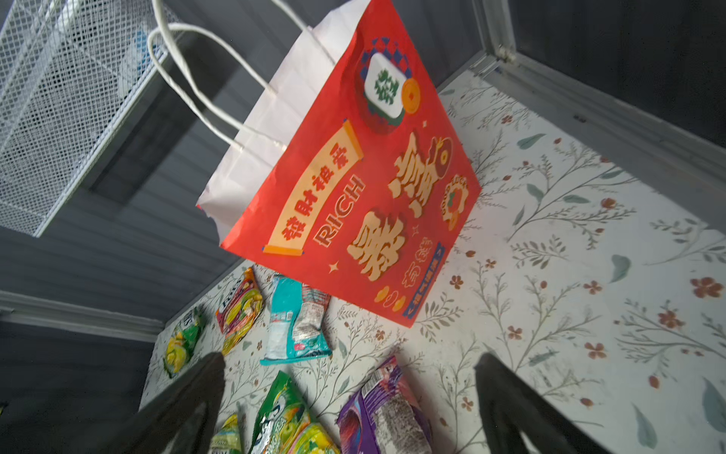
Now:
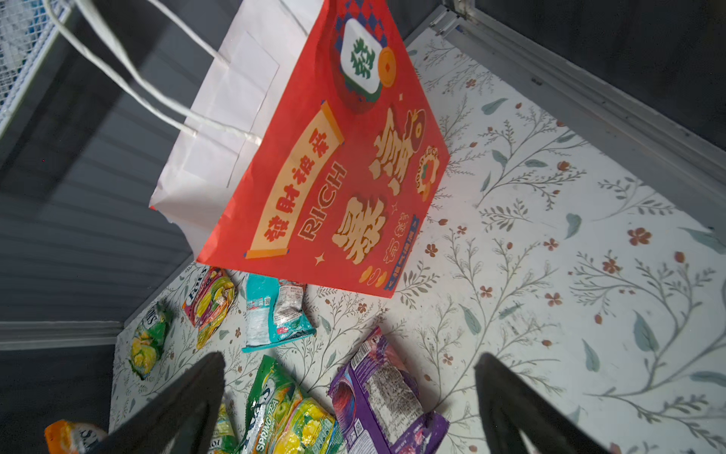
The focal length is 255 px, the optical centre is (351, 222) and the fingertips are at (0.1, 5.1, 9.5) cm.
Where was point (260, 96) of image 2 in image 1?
[299, 121]
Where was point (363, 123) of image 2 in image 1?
[385, 143]
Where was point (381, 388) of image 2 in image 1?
[389, 421]
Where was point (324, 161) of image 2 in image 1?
[343, 173]
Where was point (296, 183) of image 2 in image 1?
[315, 189]
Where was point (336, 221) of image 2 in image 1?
[352, 232]
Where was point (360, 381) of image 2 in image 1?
[368, 411]
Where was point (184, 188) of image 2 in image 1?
[226, 193]
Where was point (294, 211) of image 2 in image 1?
[311, 215]
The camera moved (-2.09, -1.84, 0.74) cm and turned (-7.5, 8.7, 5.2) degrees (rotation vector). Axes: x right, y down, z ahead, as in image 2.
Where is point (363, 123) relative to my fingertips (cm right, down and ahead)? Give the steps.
Match in image 1: (385, 143)
Lens distortion: small
With the camera's turn undone = (385, 143) rotated by (7.5, -8.7, -5.2) degrees = (338, 104)
Shift in x = 338 − 363 = -25 px
Pixels from centre = 338 − 351 = -13 px
Depth = (focal length × move right − pixels from centre × move ahead) / shift = (255 × (-2.09) − (-13) × 0.74) / (-25) = (-532.95 − (-9.62)) / (-25) = -523.33 / (-25) = 20.9 cm
Right of the camera ≈ 1.0 cm
Down from the camera ≈ -7.6 cm
From the fingertips = (right, down, depth) − fingertips = (1.0, -7.6, 20.9) − (0.1, 5.1, 9.5) = (0.9, -12.7, 11.4) cm
Between the fingers? no
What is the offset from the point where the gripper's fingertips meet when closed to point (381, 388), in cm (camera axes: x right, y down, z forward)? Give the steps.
Match in image 1: (389, 421)
Lens distortion: small
With the camera's turn undone = (389, 421) rotated by (7.5, -8.7, -5.2) degrees = (363, 368)
Shift in y = 368 − 388 = -20 px
Pixels from centre = 368 − 222 = 146 px
Depth = (focal length × move down − pixels from centre × move ahead) / shift = (255 × (-1.84) − 146 × 0.74) / (-20) = (-469.2 − 108.04) / (-20) = -577.24 / (-20) = 28.9 cm
Right of the camera ≈ 3.4 cm
Down from the camera ≈ 17.5 cm
From the fingertips = (right, down, depth) − fingertips = (3.4, 17.5, 28.9) − (0.1, 5.1, 9.5) = (3.3, 12.4, 19.4) cm
Between the fingers? no
